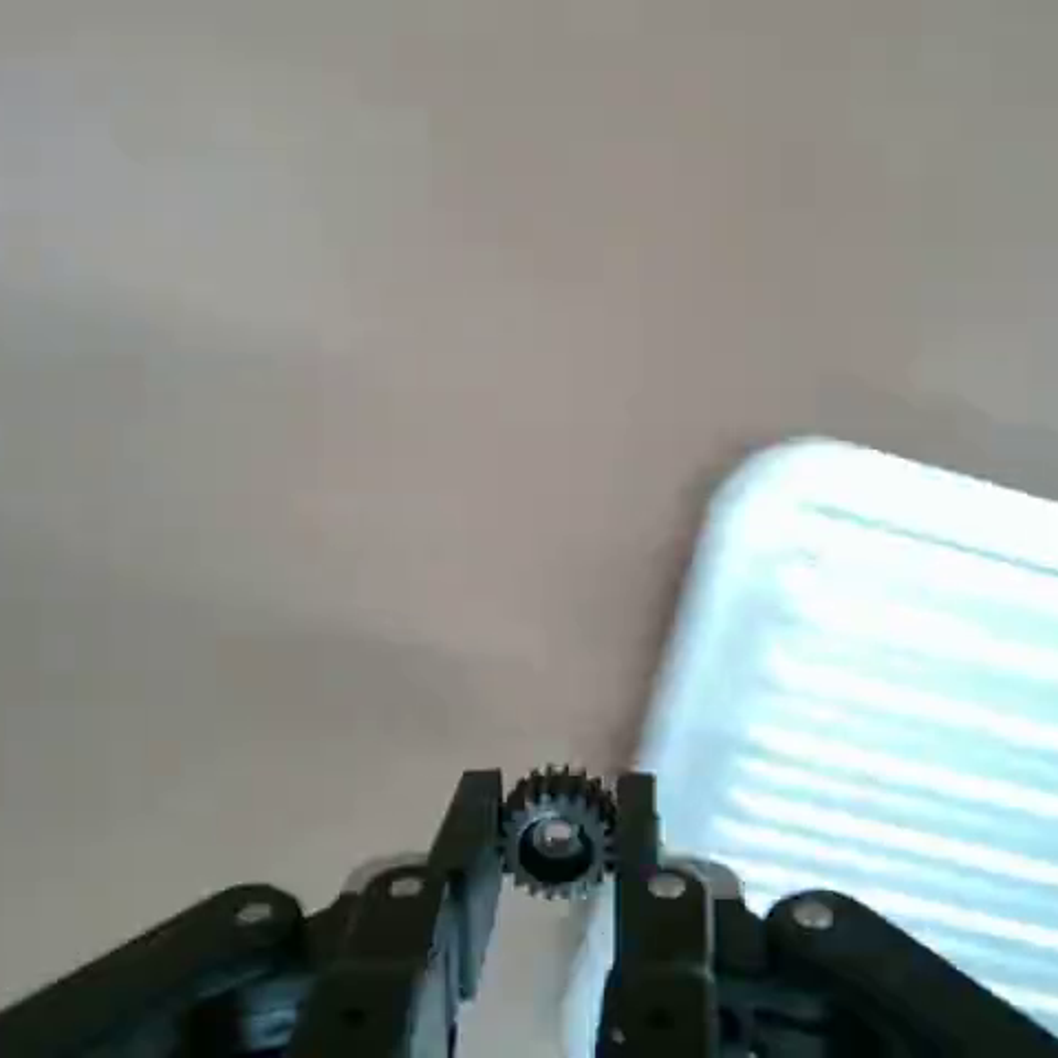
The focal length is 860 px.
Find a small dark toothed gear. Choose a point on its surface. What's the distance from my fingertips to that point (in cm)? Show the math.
Where the fingertips would meet: pixel (562, 818), depth ≈ 15.6 cm
Small dark toothed gear: pixel (556, 814), depth ≈ 14.7 cm
Ahead = object depth − fingertip depth = 14.7 − 15.6 = -0.9 cm
Right of the fingertips ≈ -0.1 cm
Down from the fingertips ≈ -0.4 cm
Distance = √(ahead² + right² + down²) = √((-0.9)² + (-0.1)² + (-0.4)²) = 1.0 cm
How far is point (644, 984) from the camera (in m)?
0.083
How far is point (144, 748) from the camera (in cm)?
23.9
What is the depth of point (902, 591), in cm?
23.8
